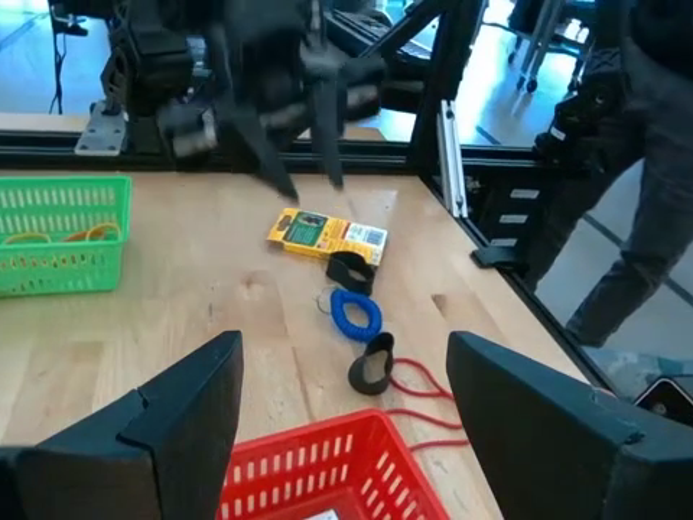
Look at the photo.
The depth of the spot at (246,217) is 20.0 inches.
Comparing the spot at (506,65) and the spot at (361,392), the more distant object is the spot at (506,65).
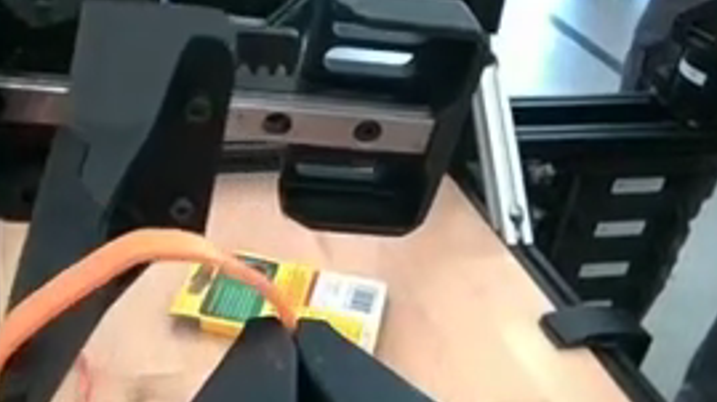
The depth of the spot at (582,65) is 124.9 inches.
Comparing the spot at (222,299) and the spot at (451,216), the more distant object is the spot at (451,216).
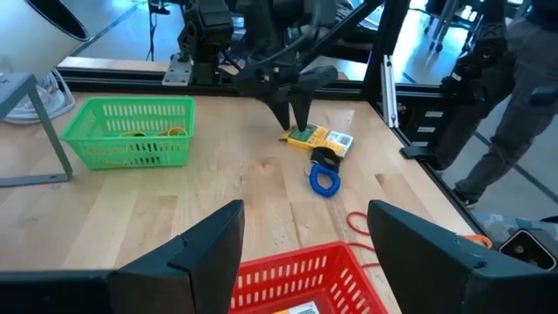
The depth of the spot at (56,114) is 18.2 inches.
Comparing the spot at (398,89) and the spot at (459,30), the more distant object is the spot at (459,30).
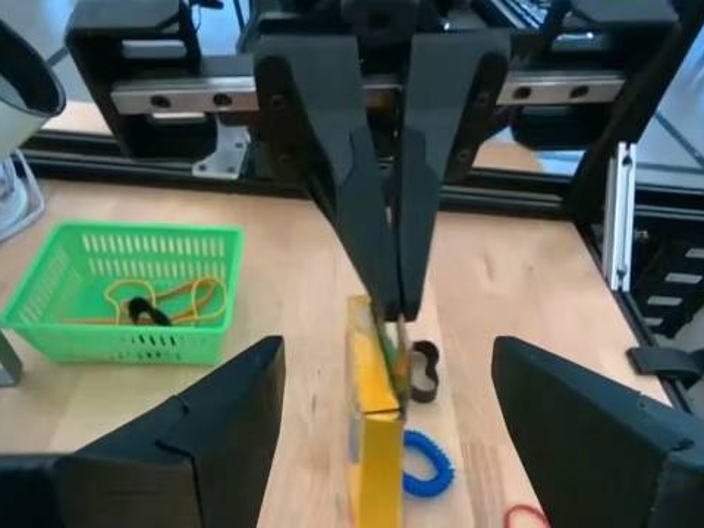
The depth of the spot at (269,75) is 5.4 inches.
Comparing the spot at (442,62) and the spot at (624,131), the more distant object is the spot at (624,131).
